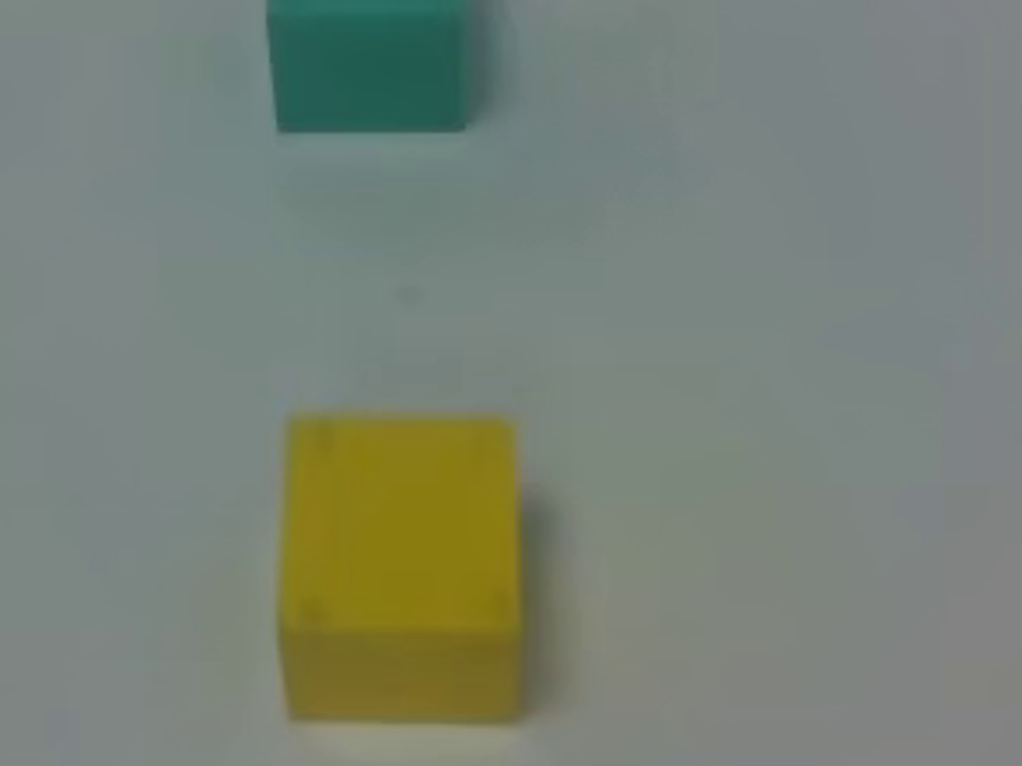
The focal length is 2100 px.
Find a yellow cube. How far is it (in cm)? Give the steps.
Pixel: (397, 585)
Edges: (402, 417), (402, 718)
Size in pixels = 718 − 417 = 301 px
Physical size ≈ 5.0 cm
Distance = focal length × physical size ÷ size in pixels = 2100 × 5.0 ÷ 301 = 34.9 cm
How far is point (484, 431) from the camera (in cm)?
35.1
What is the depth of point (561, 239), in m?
0.42
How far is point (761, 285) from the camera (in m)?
0.41
